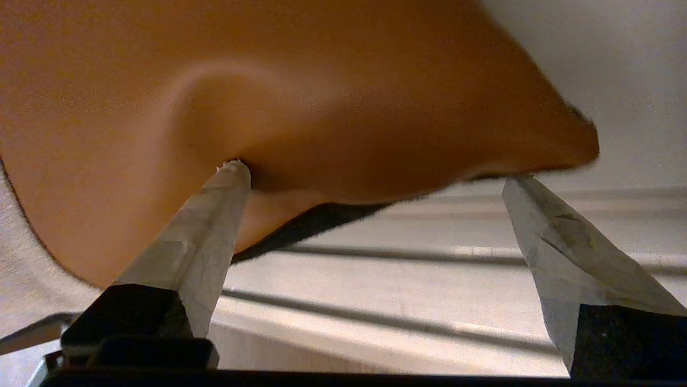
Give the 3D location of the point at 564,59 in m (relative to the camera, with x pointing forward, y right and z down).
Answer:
(0.138, 0.089, -0.054)

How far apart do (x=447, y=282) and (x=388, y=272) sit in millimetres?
34

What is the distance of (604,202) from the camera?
0.461ft

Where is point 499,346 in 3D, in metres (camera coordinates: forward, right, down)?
(0.165, 0.075, 0.073)

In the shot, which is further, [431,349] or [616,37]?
[431,349]

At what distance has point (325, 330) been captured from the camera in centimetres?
22.7

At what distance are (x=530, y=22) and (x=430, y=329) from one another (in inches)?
6.04

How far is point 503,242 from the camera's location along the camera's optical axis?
15.9 cm

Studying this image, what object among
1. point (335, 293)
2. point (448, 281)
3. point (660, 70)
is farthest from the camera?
point (335, 293)

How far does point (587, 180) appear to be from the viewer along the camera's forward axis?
143 mm

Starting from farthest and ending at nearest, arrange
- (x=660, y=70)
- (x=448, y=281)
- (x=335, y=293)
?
(x=335, y=293) > (x=448, y=281) > (x=660, y=70)

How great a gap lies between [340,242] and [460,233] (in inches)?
2.89

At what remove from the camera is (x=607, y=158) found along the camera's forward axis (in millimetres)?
137

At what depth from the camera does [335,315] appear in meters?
0.221

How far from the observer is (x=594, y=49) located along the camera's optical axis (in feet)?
0.433

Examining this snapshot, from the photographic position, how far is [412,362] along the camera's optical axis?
0.636 feet

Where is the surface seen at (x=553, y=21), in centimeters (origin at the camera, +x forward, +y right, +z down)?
(13.8, 8.5, -7.0)

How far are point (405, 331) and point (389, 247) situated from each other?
0.159 ft

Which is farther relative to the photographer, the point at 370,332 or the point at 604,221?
the point at 370,332

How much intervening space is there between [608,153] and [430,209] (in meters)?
0.078

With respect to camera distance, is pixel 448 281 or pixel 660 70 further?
pixel 448 281

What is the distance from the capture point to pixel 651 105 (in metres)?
0.126

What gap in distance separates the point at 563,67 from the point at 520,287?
96mm
